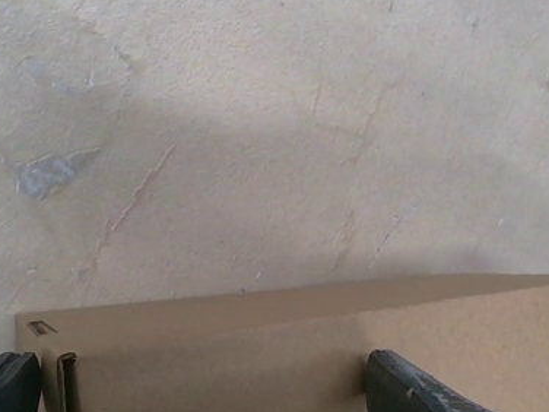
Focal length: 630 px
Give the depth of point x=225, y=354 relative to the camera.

~13.4 centimetres.

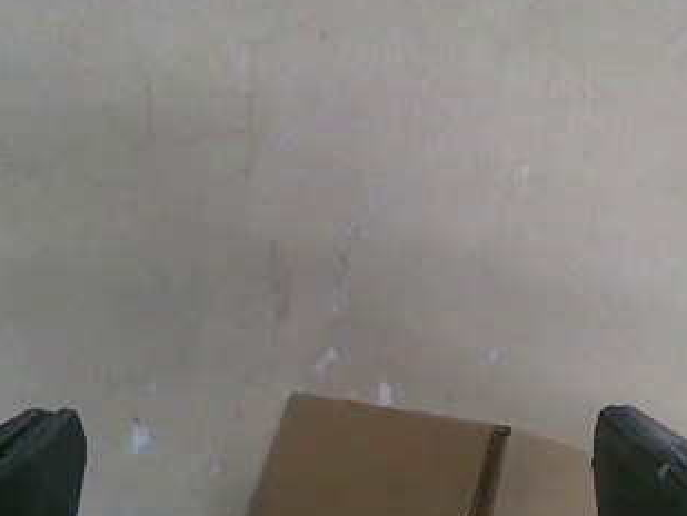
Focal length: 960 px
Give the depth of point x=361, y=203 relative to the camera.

~26.8 centimetres.

